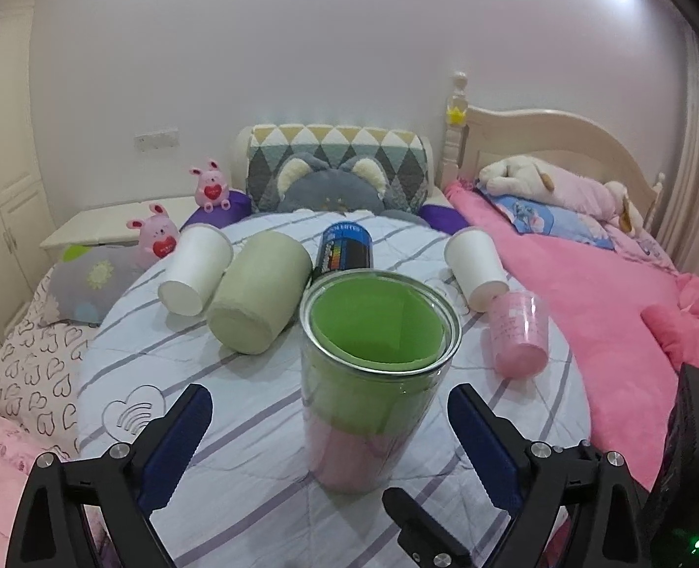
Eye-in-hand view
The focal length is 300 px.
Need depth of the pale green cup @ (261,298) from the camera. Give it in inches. About 9.3 in
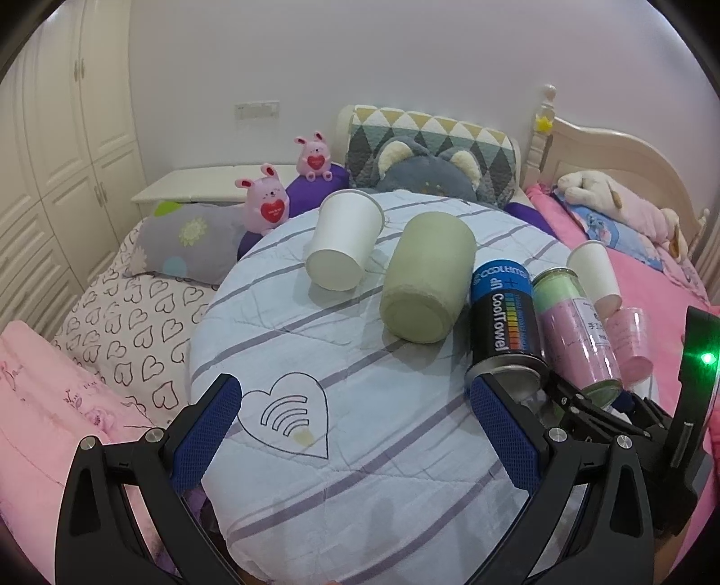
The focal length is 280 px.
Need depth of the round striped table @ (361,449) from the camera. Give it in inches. About 6.2 in
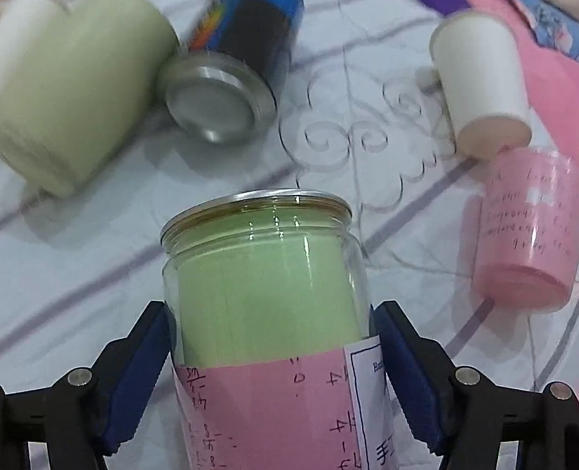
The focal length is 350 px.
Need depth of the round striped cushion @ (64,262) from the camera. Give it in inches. About 5.8 in
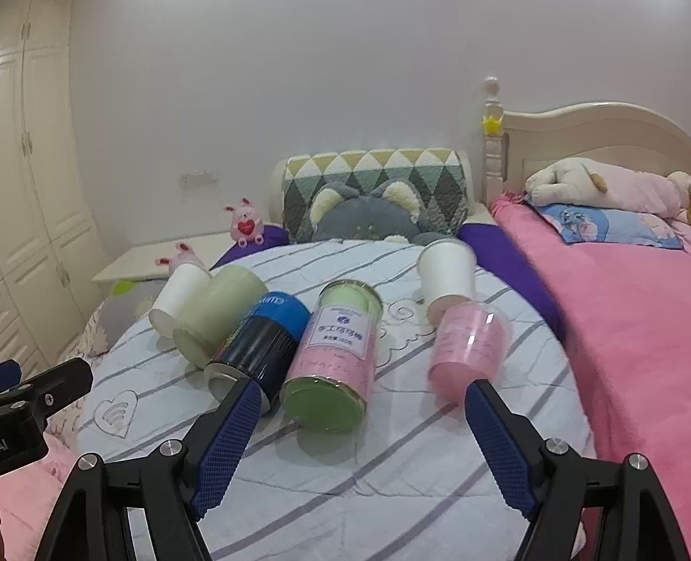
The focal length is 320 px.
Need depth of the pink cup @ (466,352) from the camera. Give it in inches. About 8.5 in
